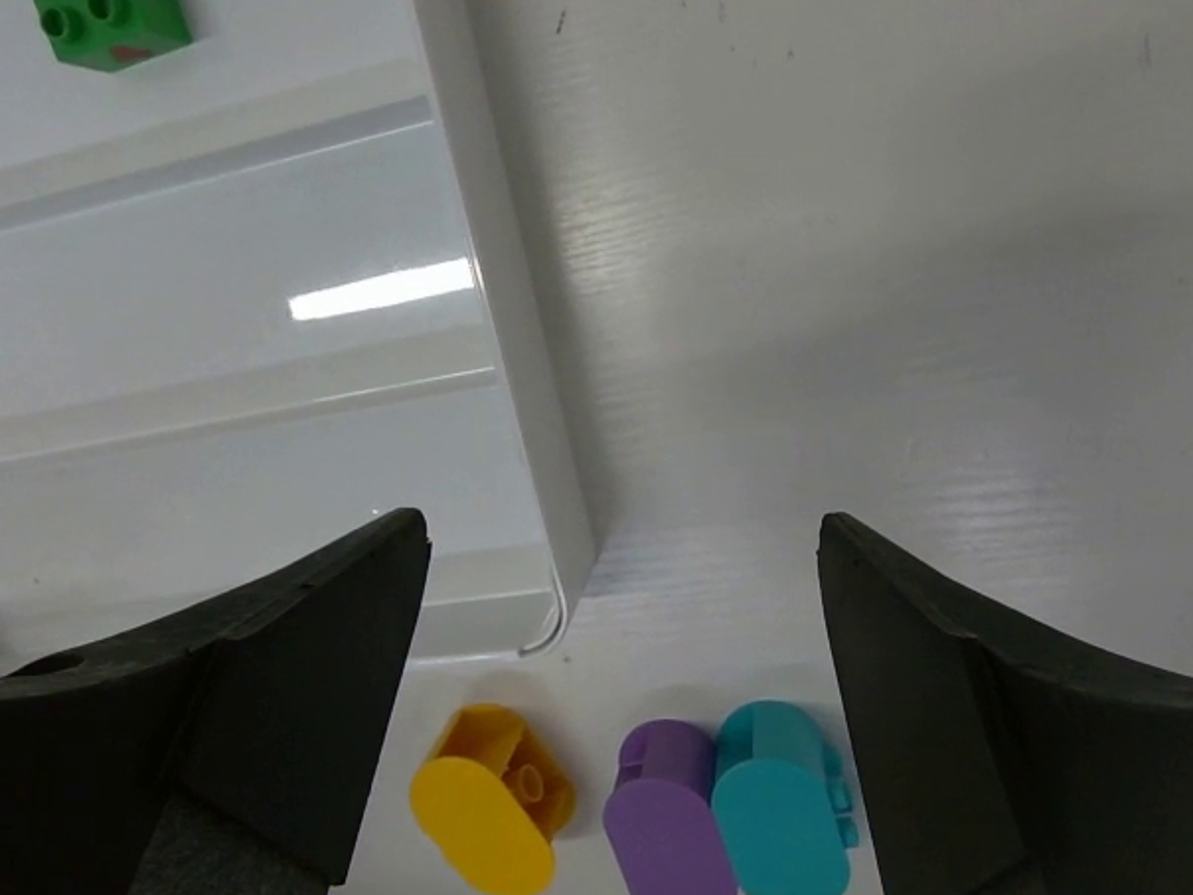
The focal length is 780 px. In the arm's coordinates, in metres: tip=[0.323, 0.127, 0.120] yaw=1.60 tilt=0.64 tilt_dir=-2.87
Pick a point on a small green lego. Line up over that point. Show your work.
Small green lego: at (111, 14)
Spot straight below the gripper: (690, 409)
Gap right in the image ≈ -0.160 m
Gap up in the image ≈ 0.114 m
Image right, in the arm's axes = (cos(yaw), sin(yaw)) = (cos(1.60), sin(1.60)) = (-0.029, 1.000)
Image up, in the arm's axes = (-sin(yaw), cos(yaw)) = (-1.000, -0.029)
Move = gap right × image right + gap up × image up = -0.160 × (-0.029, 1.000) + 0.114 × (-1.000, -0.029) = (-0.109, -0.163) m
Goal = tip + move = (0.323, 0.127) + (-0.109, -0.163) = (0.214, -0.036) m
Distance to move = √((-0.109)² + (-0.163)²) = 0.196 m
Lined up already (within 0.02 m)? 0.196 ≥ 0.02, so no
